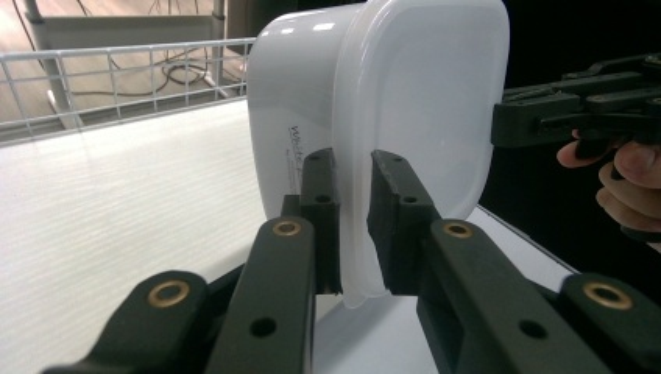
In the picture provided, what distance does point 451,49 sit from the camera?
159 mm

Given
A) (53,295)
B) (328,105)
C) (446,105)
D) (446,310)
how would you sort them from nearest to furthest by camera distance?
(446,310) → (328,105) → (446,105) → (53,295)

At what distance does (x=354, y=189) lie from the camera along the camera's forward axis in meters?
0.12

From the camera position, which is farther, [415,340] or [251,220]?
[251,220]

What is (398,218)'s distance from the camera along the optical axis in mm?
85

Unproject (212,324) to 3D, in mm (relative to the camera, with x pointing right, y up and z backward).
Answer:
(-22, -26, -64)

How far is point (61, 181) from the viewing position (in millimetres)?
421

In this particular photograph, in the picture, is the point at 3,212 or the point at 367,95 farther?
the point at 3,212

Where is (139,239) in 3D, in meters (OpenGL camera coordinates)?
(-0.219, -0.060, -0.386)

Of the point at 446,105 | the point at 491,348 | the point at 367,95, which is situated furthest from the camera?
the point at 446,105

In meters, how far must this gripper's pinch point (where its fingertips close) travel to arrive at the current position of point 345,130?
0.02

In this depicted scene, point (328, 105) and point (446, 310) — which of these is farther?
point (328, 105)

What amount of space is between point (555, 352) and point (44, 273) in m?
0.43

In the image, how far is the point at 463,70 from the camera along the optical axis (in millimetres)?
170

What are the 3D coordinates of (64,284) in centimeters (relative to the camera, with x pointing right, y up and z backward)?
(-26.1, -9.5, -32.9)

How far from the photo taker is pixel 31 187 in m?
0.40

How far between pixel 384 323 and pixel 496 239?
27.4cm

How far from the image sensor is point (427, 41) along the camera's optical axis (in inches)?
5.62

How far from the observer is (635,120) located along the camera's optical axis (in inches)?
6.11

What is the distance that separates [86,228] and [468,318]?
1.455ft

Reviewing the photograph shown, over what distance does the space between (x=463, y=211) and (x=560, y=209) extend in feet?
1.64

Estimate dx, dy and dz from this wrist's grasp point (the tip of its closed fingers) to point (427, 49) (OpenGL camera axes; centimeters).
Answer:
(3.2, 6.2, -3.4)

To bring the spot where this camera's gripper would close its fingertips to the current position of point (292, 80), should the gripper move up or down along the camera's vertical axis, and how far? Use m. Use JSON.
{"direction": "up", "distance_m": 0.050}

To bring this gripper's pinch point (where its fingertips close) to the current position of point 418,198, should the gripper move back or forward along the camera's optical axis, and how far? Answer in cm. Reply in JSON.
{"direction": "back", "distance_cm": 2.6}

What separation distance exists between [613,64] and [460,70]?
11.3 cm

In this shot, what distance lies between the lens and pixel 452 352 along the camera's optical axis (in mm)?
69

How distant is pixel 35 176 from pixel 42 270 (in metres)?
0.15
